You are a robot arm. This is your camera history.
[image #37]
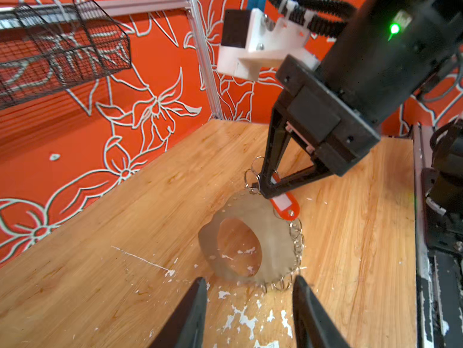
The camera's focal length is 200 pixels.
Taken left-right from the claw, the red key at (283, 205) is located 34 mm right.
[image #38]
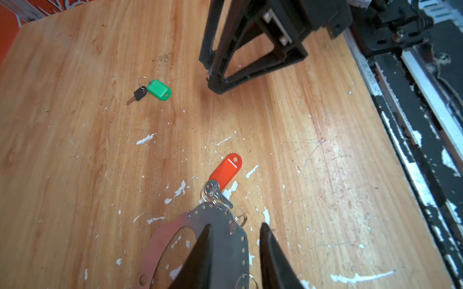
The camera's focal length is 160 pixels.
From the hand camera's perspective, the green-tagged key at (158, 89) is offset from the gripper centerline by 39 mm up.
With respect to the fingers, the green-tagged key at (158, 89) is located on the left.
